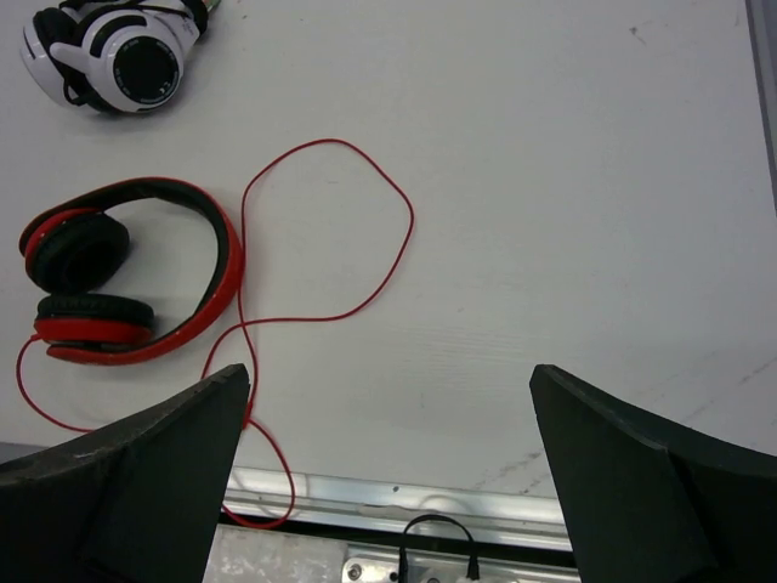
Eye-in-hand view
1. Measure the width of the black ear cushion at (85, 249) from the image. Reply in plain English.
0.083 m wide.
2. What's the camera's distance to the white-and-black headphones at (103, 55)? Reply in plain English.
0.446 m, roughly.
